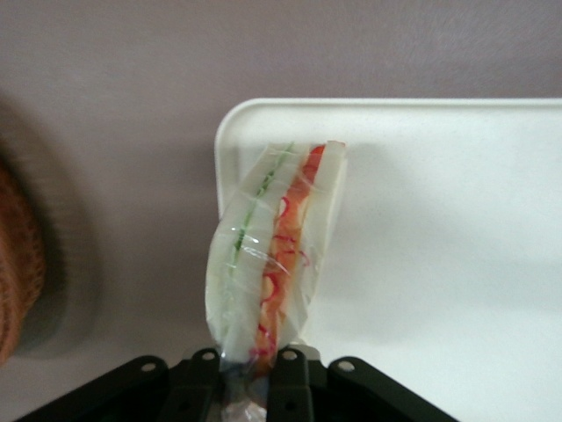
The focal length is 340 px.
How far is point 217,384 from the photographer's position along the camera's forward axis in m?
0.108

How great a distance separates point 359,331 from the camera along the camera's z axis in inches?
10.26

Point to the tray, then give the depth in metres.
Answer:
(457, 220), 0.219 metres

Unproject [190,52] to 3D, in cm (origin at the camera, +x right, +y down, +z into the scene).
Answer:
(-6.3, -11.1, 23.1)

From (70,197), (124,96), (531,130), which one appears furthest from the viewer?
(70,197)

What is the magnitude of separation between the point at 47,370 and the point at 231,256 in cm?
38.2

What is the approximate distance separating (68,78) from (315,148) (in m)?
0.200

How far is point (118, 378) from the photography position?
4.22 inches

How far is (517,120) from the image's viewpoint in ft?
0.635

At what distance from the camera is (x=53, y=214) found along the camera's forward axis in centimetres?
30.5

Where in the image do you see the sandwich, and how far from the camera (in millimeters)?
(271, 246), 138 millimeters

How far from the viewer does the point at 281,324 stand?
133mm

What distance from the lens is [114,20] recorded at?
0.778 ft

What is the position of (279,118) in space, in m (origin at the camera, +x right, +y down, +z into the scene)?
(-0.002, -0.064, 0.225)

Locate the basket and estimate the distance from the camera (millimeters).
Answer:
(13, 265), 264 millimeters

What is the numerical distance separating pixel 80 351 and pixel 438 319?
0.353 metres

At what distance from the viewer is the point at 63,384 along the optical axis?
385mm

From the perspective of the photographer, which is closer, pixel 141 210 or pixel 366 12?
pixel 366 12

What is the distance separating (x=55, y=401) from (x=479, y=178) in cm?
22.9

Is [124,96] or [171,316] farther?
[171,316]
